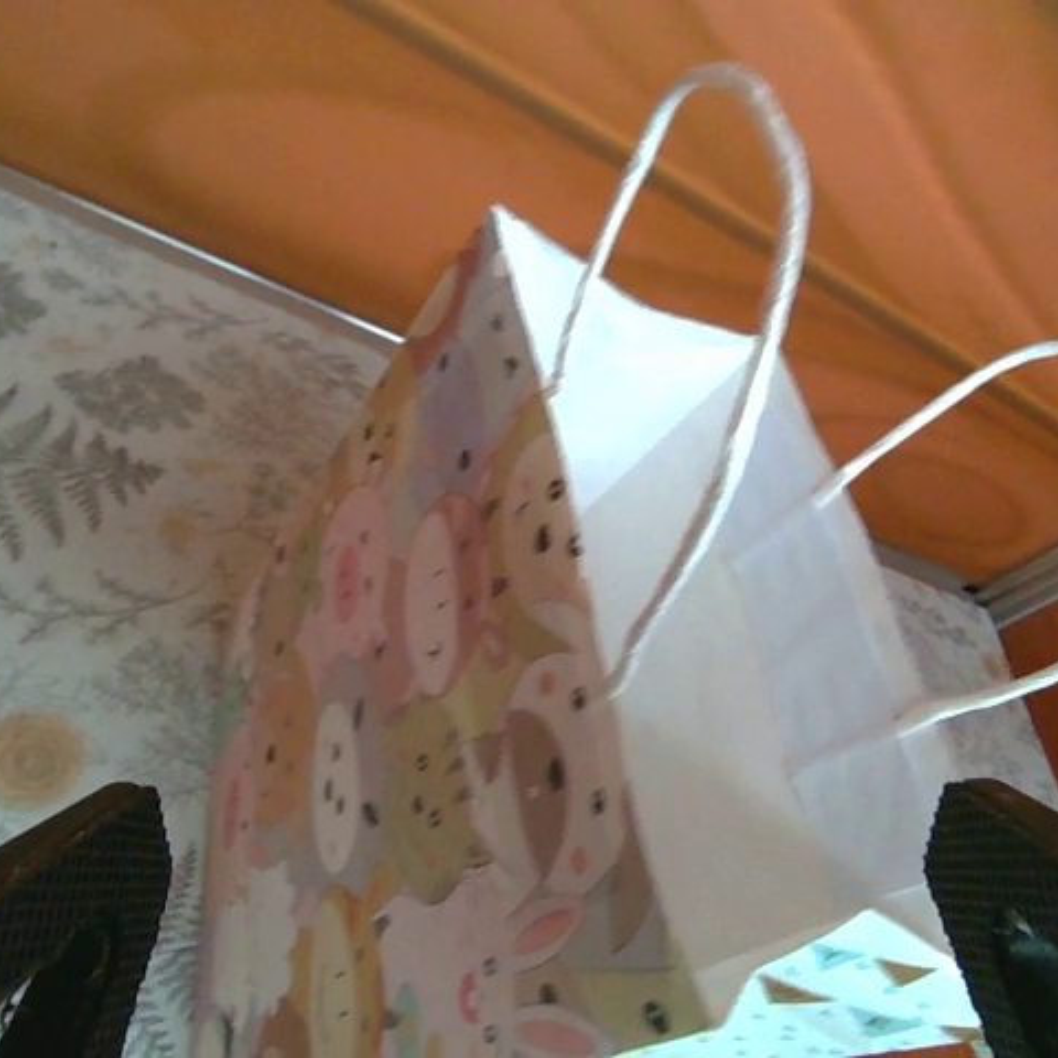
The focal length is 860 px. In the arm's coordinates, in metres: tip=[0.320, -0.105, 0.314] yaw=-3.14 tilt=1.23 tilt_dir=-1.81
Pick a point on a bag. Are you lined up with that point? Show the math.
Bag: pixel (585, 743)
Where the gripper would land, going straight down: below the image
Offset right in the image ≈ 0.038 m
Offset up in the image ≈ 0.038 m
Image right, in the arm's axes = (cos(yaw), sin(yaw)) = (cos(-3.14), sin(-3.14)) = (-1.000, -0.002)
Image up, in the arm's axes = (-sin(yaw), cos(yaw)) = (0.002, -1.000)
Move = offset right × image right + offset up × image up = 0.038 × (-1.000, -0.002) + 0.038 × (0.002, -1.000) = (-0.038, -0.038) m
Target = tip + move = (0.320, -0.105) + (-0.038, -0.038) = (0.282, -0.143) m
Length of the move = √((-0.038)² + (-0.038)²) = 0.054 m
Lined up (within 0.02 m)? 0.054 ≥ 0.02, so no
